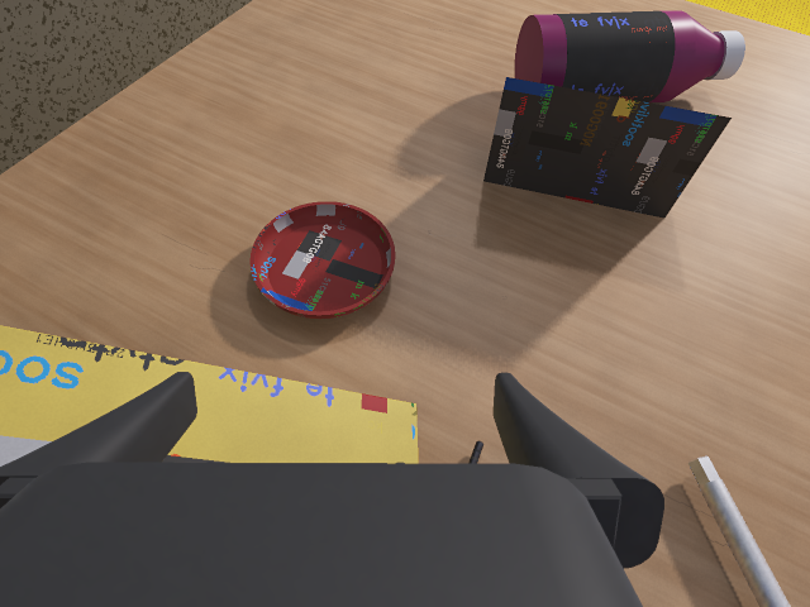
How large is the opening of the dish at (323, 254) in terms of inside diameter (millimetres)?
70
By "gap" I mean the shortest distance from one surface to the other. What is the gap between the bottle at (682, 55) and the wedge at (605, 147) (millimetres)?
26
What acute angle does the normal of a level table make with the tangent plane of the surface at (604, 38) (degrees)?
59
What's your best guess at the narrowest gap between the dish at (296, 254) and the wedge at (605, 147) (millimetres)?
77
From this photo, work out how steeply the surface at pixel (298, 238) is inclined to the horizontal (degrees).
0
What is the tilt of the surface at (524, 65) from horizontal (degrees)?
90
